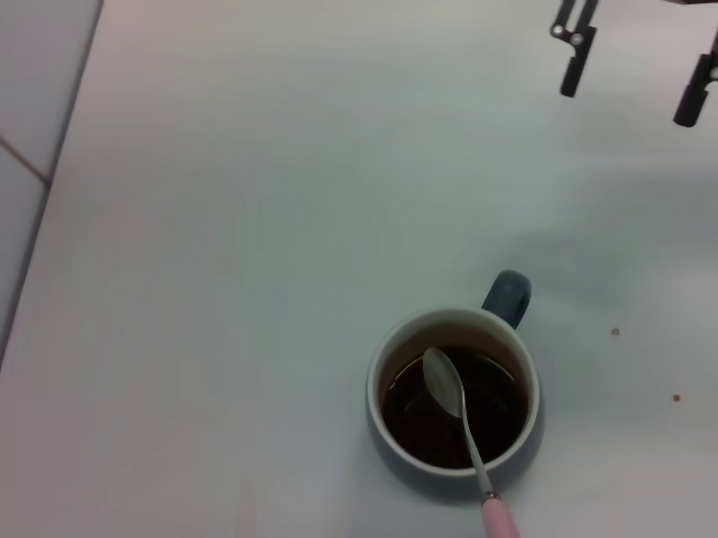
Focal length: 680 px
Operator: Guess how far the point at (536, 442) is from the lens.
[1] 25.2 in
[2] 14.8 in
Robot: 2
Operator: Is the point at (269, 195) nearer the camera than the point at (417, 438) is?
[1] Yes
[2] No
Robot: 2
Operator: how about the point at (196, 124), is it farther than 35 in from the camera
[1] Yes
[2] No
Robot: 2
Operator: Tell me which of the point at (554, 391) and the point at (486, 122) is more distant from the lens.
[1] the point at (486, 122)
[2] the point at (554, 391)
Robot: 1
